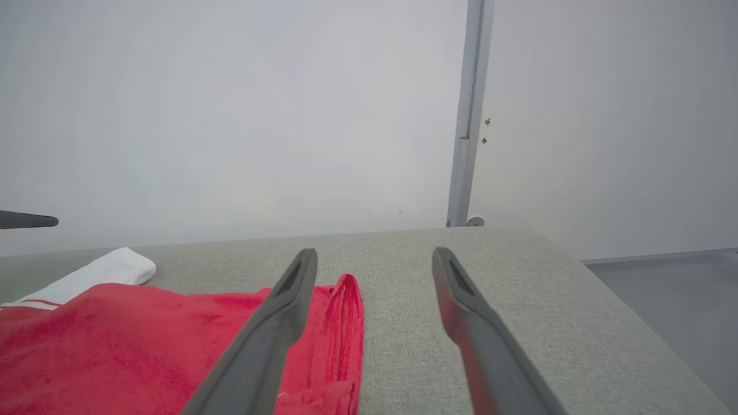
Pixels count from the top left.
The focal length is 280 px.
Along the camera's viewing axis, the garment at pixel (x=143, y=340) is 23cm out.
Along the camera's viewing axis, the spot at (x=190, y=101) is 47cm out.
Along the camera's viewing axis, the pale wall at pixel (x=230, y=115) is 49cm out.
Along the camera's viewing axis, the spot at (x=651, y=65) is 53cm out.
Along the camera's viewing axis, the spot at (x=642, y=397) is 20cm out.
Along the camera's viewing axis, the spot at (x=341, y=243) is 40cm out.
